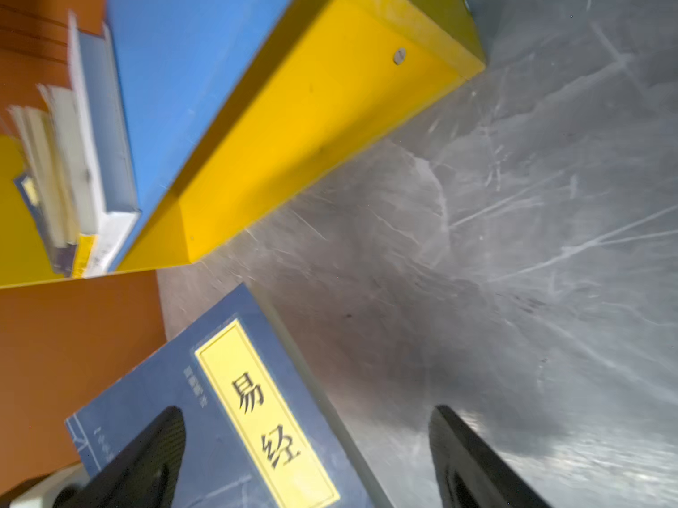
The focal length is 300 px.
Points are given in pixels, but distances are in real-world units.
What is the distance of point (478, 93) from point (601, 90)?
0.056 metres

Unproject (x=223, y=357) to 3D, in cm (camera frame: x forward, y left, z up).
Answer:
(15.2, 6.2, -5.1)

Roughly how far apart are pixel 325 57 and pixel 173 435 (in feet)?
0.886

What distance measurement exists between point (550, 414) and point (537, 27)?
19.6 cm

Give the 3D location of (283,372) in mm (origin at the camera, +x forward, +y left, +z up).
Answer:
(146, 28, -54)

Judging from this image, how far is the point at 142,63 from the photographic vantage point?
0.193 metres

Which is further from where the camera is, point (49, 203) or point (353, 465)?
point (49, 203)

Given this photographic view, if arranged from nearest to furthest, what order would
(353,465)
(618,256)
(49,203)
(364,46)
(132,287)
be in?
(353,465) → (618,256) → (364,46) → (49,203) → (132,287)

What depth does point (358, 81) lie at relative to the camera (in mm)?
235

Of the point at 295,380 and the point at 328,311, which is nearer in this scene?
the point at 295,380

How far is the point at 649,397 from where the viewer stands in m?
0.158

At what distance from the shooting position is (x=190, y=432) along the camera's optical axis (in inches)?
5.98

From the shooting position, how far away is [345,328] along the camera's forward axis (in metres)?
0.285

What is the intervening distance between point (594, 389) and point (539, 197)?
0.096m

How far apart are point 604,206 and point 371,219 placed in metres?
0.137

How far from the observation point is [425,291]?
22.7cm

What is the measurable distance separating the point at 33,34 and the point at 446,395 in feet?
2.137

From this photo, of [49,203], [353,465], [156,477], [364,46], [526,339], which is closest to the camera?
[156,477]

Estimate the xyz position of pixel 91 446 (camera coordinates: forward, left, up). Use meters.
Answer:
(0.155, 0.140, -0.102)

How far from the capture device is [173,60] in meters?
0.156

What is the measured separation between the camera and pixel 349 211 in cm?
26.8

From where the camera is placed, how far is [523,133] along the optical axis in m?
0.179

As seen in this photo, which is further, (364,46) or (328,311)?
(328,311)
